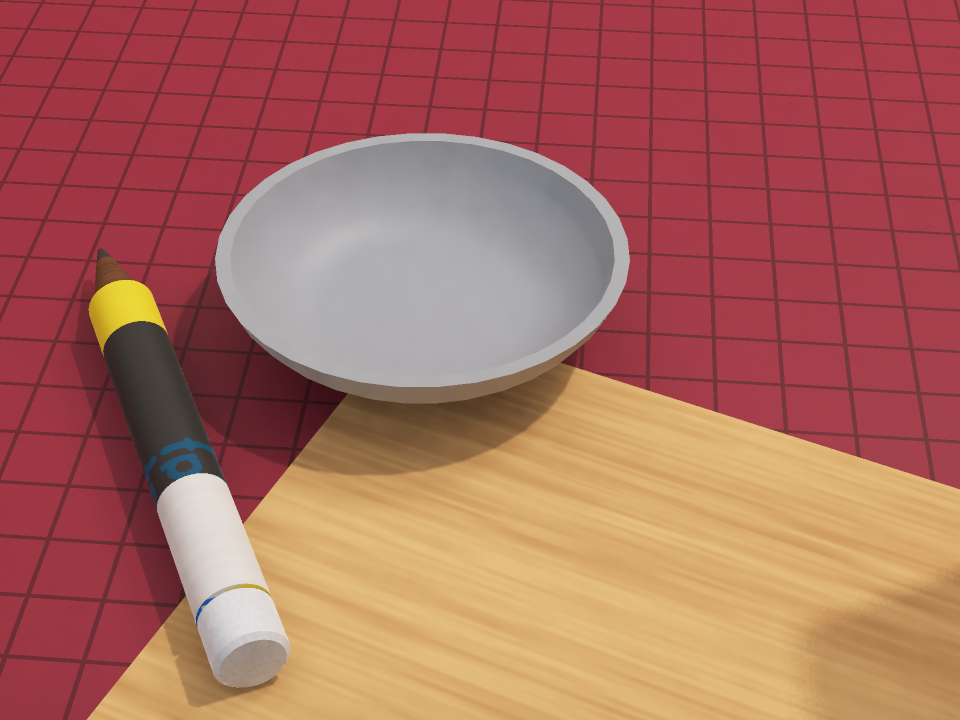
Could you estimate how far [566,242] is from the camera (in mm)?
361

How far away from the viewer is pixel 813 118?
0.416 metres

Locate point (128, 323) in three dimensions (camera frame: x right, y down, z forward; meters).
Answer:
(-0.069, -0.007, 0.335)

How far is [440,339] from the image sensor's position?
34.6cm

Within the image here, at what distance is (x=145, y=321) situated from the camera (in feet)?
1.103

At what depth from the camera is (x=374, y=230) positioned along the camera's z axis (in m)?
0.371

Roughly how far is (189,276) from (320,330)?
3.8 centimetres

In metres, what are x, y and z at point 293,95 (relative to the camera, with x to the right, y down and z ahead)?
(-0.046, -0.065, 0.422)

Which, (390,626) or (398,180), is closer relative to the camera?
(390,626)

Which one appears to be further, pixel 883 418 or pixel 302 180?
pixel 302 180

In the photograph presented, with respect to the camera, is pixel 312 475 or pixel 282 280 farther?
pixel 282 280

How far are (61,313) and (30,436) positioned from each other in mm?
37

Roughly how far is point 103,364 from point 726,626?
137mm

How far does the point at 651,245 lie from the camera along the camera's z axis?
0.378m

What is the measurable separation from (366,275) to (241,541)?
8.5 cm

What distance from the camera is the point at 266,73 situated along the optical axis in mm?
430

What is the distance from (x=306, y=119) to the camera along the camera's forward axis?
41.4 centimetres
